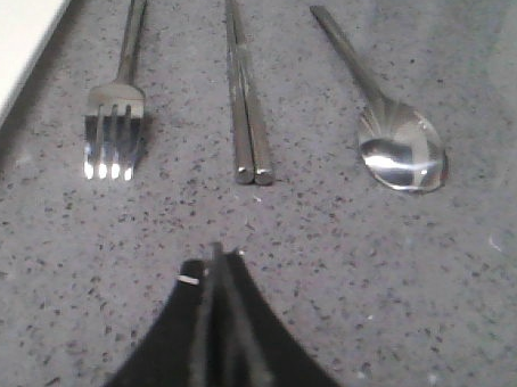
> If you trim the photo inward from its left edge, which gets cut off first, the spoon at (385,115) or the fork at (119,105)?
The fork
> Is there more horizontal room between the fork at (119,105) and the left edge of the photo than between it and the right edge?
No
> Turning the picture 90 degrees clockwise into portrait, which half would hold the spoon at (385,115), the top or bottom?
Bottom
